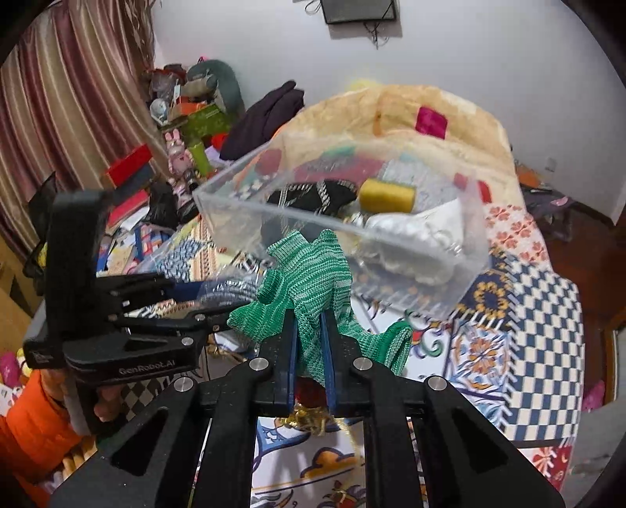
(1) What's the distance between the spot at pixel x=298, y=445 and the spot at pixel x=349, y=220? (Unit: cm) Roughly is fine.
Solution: 21
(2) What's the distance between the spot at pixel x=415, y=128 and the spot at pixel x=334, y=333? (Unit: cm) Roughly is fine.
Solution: 62
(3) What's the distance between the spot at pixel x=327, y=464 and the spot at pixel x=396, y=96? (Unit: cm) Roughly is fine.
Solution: 75
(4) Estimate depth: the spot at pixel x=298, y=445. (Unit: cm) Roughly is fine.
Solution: 13
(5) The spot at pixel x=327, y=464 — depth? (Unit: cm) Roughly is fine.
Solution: 12
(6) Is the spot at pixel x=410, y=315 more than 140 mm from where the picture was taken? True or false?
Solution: true
